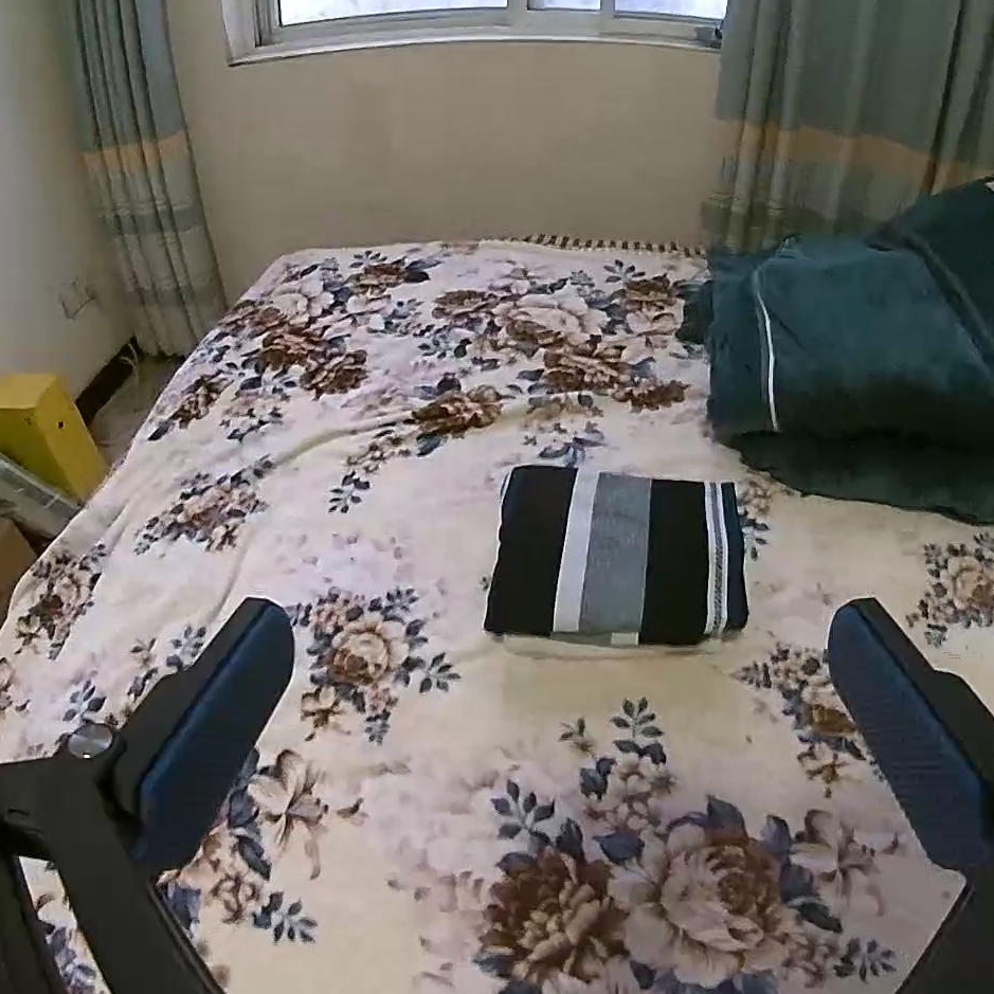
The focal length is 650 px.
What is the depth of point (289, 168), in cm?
156.0
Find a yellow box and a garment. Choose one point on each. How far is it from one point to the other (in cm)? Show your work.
Yellow box: pixel (25, 415), depth ≈ 113.1 cm
Garment: pixel (608, 559), depth ≈ 75.2 cm
Gap across the image ≈ 129.0 cm
Depth gap = 113.1 − 75.2 = 37.9 cm
Distance = √(gap across the image² + depth gap²) = √(129.0² + 37.9²) = 134.5 cm
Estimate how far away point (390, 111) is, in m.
1.452
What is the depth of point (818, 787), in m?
0.548
